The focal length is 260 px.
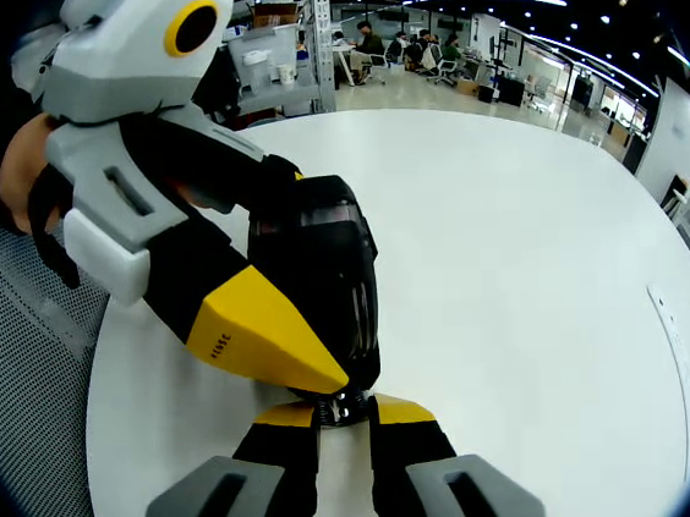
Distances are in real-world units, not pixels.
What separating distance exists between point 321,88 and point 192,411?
0.916 meters

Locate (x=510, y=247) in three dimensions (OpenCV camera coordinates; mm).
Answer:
(137, -11, 184)

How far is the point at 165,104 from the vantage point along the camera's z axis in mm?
92

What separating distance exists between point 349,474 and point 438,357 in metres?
0.080

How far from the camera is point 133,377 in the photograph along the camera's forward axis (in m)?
0.121

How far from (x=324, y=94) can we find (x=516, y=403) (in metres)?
0.927

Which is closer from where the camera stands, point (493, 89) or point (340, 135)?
point (340, 135)

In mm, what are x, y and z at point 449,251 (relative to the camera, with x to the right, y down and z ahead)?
(78, -6, 182)

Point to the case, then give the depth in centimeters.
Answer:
[317, 270], 7.9 centimeters

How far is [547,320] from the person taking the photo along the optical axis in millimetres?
139

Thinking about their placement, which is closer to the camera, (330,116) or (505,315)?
(505,315)

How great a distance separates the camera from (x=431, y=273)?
6.69 inches

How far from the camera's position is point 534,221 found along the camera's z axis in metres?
0.206

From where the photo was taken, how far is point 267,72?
2.575 feet

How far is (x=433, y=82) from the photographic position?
12.060ft

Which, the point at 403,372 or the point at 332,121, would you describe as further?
the point at 332,121

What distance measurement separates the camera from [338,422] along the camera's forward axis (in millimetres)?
103

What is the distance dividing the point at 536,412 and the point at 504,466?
0.038 metres
